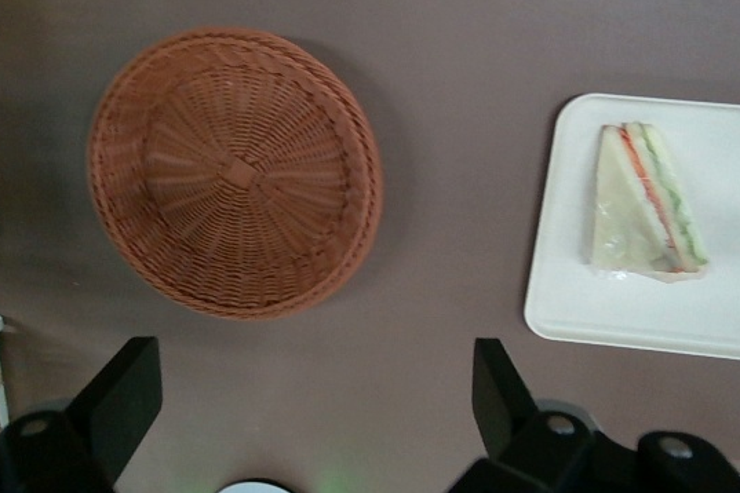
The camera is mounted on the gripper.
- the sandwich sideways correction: 26.3 cm to the right
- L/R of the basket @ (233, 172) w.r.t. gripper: Left
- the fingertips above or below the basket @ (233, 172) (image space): Below
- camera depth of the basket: 55.4 cm
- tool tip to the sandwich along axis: 30.0 cm
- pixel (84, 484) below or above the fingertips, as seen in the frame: Below
